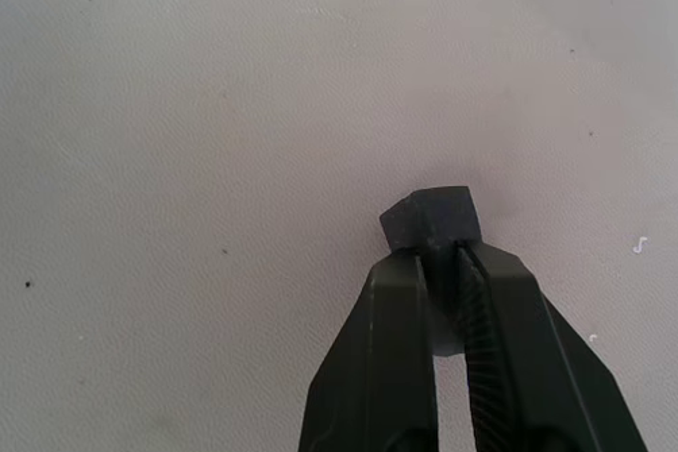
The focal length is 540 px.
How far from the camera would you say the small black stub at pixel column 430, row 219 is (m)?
Close to 0.094 meters.

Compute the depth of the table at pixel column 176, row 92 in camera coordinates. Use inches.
The table at pixel column 176, row 92 sits about 4.3 inches away.

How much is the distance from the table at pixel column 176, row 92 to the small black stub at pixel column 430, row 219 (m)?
~0.059 meters

